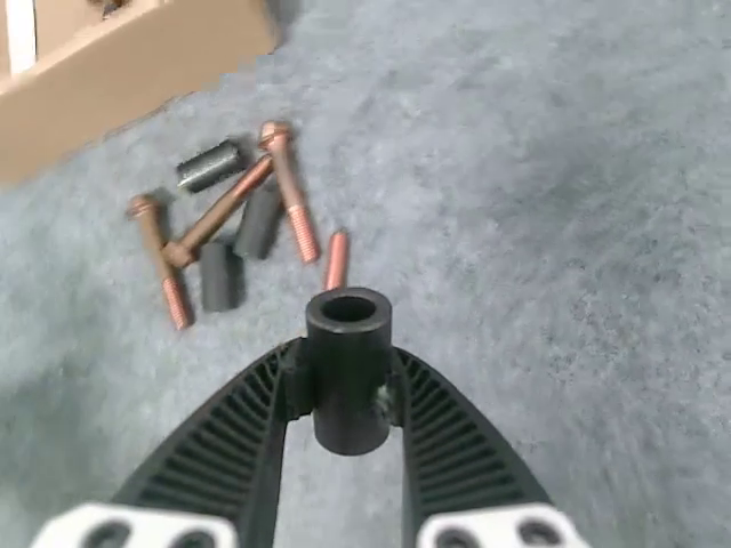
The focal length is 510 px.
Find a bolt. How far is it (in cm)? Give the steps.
Location: (275, 131)
Edges: (271, 121), (304, 262)
Apparent size = √((304 − 271)² + (262 − 121)²) = 145 px
Actual size ≈ 7.5 cm
Distance from the camera = focal length × actual size / apparent size = 510 × 7.5 / 145 = 26.4 cm
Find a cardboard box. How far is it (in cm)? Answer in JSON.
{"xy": [103, 74], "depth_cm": 25.0}
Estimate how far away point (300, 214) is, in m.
0.269
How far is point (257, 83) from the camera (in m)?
0.290
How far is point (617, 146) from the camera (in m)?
0.256
